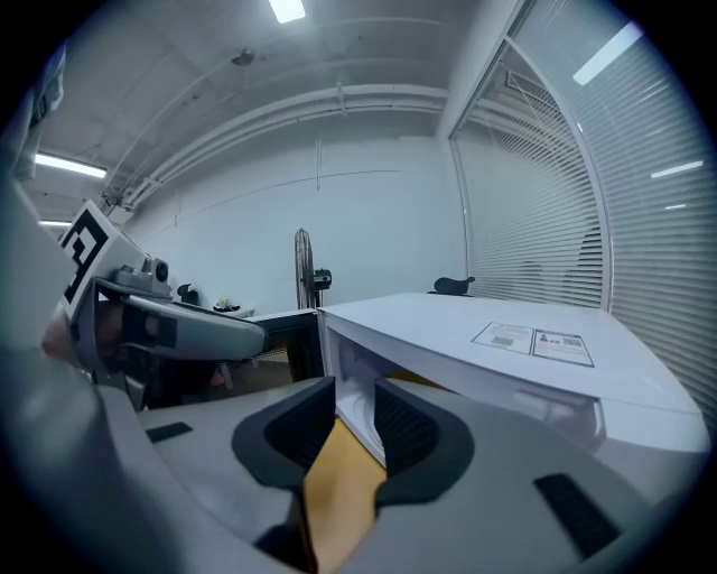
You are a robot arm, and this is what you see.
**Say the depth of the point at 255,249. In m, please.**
Approx. 1.693 m

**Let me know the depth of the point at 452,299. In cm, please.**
Approx. 32.4 cm

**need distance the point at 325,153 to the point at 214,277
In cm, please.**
Approx. 199.8 cm

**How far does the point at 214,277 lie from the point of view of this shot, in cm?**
Approx. 176.6 cm

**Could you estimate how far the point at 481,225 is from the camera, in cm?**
Approx. 106.1 cm

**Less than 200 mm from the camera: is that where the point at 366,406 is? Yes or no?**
No

